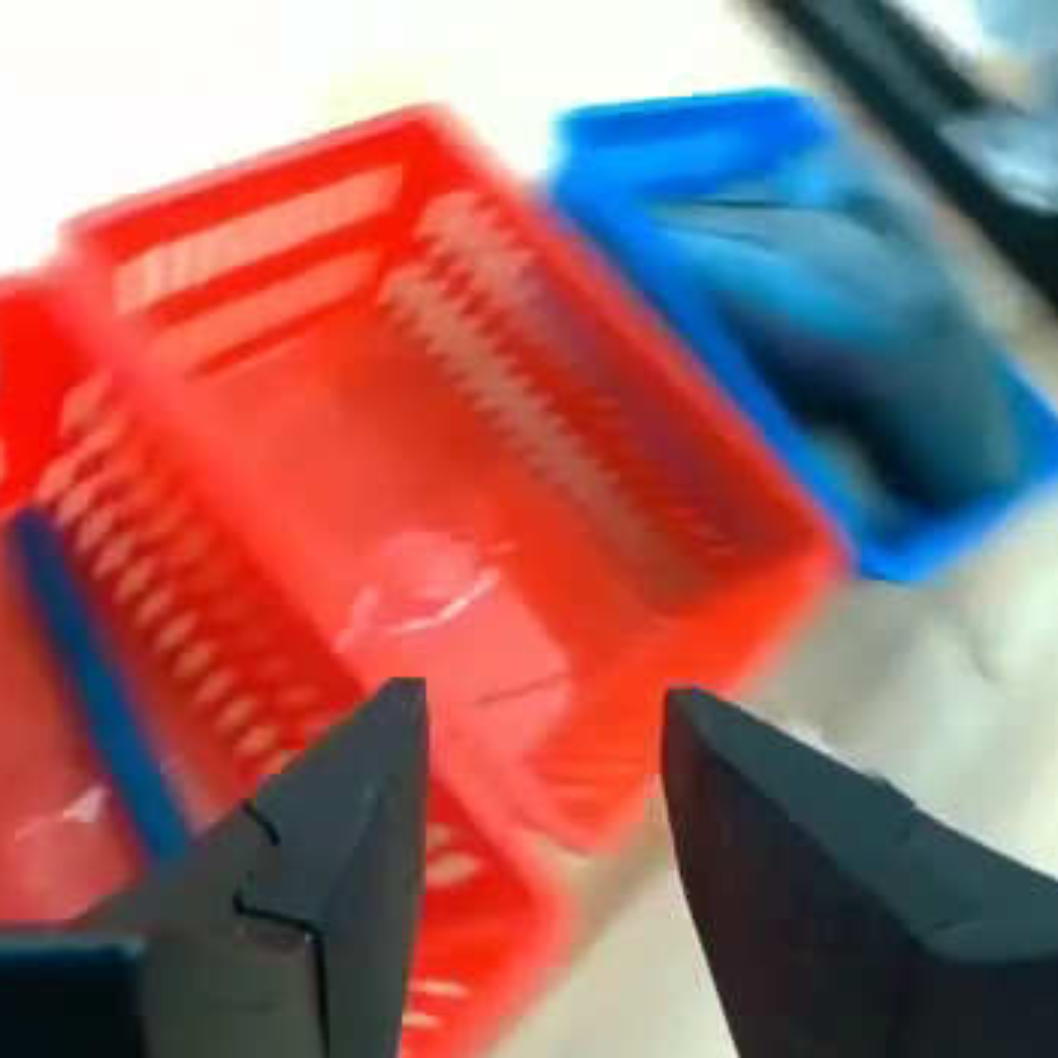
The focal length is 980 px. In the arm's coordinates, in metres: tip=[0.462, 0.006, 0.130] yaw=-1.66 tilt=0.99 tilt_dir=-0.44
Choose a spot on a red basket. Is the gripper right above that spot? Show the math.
Red basket: pixel (542, 530)
Where the gripper would land: (255, 917)
Offset right in the picture ~ 0.065 m
Offset up in the picture ~ 0.104 m
Picture right, in the arm's axes = (cos(yaw), sin(yaw)) = (cos(-1.66), sin(-1.66)) = (-0.089, -0.996)
Picture up, in the arm's axes = (-sin(yaw), cos(yaw)) = (0.996, -0.089)
Move = offset right * picture right + offset up * picture up = 0.065 * (-0.089, -0.996) + 0.104 * (0.996, -0.089) = (0.098, -0.074) m
New position = tip + move = (0.462, 0.006) + (0.098, -0.074) = (0.560, -0.068) m
Length of the move = sqrt(0.098**2 + (-0.074)**2) = 0.123 m
Lined up (within 0.02 m)? 0.123 >= 0.02, so no
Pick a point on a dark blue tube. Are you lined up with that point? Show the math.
Dark blue tube: pixel (77, 639)
Where the gripper would land: (255, 917)
Offset right in the picture ~ -0.044 m
Offset up in the picture ~ 0.048 m
Picture right, in the arm's axes = (cos(yaw), sin(yaw)) = (cos(-1.66), sin(-1.66)) = (-0.089, -0.996)
Picture up, in the arm's axes = (-sin(yaw), cos(yaw)) = (0.996, -0.089)
Move = offset right * picture right + offset up * picture up = -0.044 * (-0.089, -0.996) + 0.048 * (0.996, -0.089) = (0.052, 0.040) m
New position = tip + move = (0.462, 0.006) + (0.052, 0.040) = (0.514, 0.046) m
Length of the move = sqrt(0.052**2 + 0.040**2) = 0.066 m
Lined up (within 0.02 m)? 0.066 >= 0.02, so no
